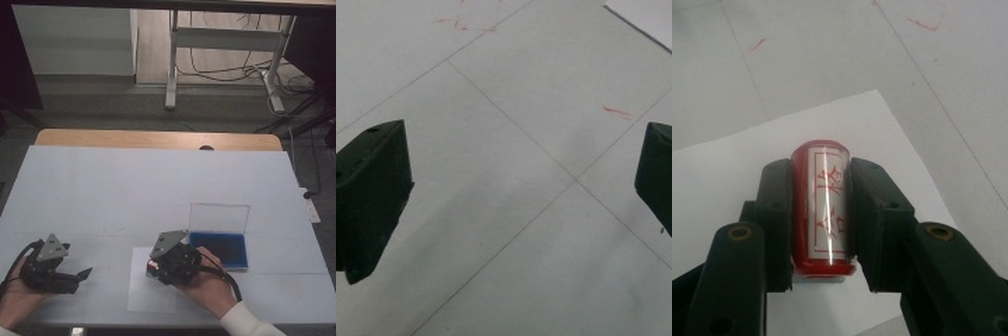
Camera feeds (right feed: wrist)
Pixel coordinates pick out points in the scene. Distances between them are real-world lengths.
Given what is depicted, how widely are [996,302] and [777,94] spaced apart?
13.4 cm

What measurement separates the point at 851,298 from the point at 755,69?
0.12 metres

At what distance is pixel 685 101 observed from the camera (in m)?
0.15

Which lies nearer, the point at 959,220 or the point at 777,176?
the point at 777,176

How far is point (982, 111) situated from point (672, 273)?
0.17 meters

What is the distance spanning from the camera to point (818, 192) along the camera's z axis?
0.307 ft

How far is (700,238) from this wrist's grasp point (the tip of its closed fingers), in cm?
5.9

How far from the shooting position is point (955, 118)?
17.4cm

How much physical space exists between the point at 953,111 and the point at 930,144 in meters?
0.03

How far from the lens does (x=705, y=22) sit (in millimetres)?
166

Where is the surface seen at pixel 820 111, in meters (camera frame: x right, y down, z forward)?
(-0.010, -0.030, 0.159)

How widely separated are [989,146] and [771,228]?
13.7 cm

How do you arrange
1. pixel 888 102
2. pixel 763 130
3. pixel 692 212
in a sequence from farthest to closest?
pixel 888 102
pixel 763 130
pixel 692 212

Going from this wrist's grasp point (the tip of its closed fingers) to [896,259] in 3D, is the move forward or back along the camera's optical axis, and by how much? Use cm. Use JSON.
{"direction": "back", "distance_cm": 3.4}

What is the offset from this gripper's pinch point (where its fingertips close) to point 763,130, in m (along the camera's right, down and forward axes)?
(-0.030, -0.025, 0.037)

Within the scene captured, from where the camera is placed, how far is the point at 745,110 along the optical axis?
152 mm

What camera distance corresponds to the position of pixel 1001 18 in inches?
8.21

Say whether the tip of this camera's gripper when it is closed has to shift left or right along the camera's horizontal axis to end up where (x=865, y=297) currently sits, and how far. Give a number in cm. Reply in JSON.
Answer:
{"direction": "right", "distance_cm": 1.9}

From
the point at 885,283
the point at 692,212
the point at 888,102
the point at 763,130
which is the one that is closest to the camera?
the point at 885,283

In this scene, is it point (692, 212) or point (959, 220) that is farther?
point (959, 220)

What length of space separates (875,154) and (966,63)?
3.33 inches

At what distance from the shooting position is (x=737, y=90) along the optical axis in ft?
0.51

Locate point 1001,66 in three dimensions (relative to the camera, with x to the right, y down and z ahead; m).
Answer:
(0.093, -0.060, 0.194)

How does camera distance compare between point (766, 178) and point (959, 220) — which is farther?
point (959, 220)

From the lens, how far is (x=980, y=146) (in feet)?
0.56

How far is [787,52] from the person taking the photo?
0.17 metres

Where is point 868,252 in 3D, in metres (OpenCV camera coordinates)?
(0.007, 0.022, 0.083)
